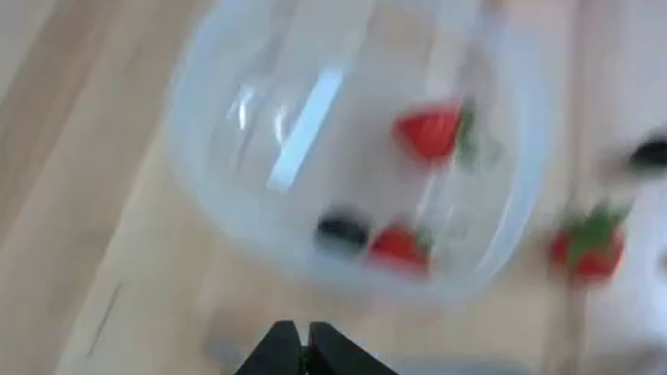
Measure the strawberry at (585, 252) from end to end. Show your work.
Real size ≈ 4.0 cm
Edges: (578, 280), (599, 205)
Apparent size = sqrt((599 - 578)^2 + (280 - 205)^2) = 78 px
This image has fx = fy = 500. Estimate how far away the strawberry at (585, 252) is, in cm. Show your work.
Distance = focal length * real size / apparent size = 500 * 4.0 / 78 = 25.6 cm
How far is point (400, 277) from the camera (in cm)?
20.3
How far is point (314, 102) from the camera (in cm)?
27.0
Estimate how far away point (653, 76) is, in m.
0.326
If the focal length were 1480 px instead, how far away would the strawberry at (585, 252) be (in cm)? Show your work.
Distance = focal length * real size / apparent size = 1480 * 4.0 / 78 = 75.9 cm
